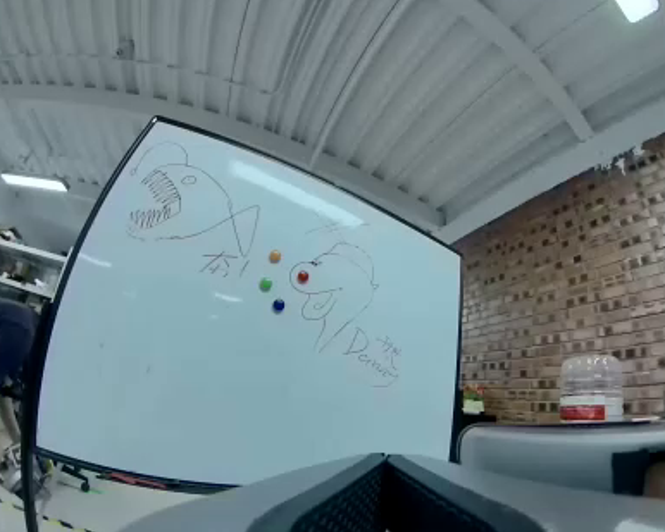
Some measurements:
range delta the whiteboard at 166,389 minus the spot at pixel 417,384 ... -0.27 meters.
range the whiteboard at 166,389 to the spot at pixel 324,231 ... 0.61 meters.
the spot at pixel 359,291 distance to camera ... 0.81 meters.
